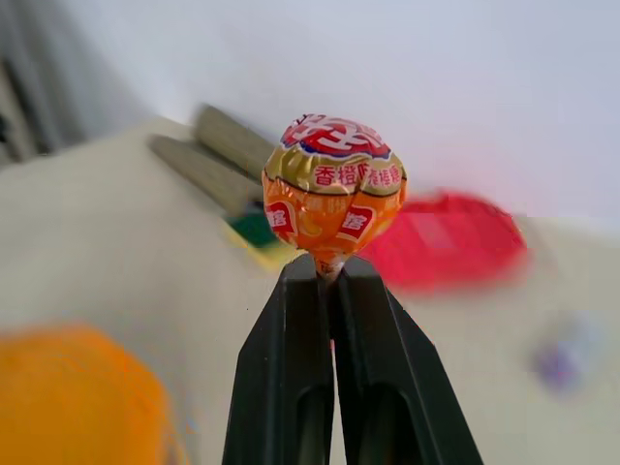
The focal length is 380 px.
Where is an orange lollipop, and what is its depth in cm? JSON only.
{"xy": [334, 194], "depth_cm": 7.4}
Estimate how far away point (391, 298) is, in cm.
7.5
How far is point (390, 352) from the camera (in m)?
0.064
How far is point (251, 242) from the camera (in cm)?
46.4
